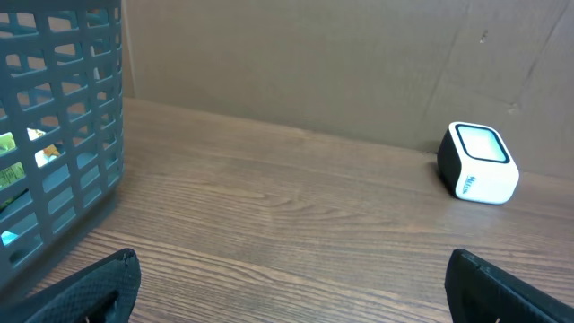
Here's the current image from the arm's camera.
(1) Distance the end effector must still advance to draw even with the basket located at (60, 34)?
Solution: 0.156 metres
(2) lateral offset of the basket from the gripper fingers?
Solution: 0.164 metres to the left
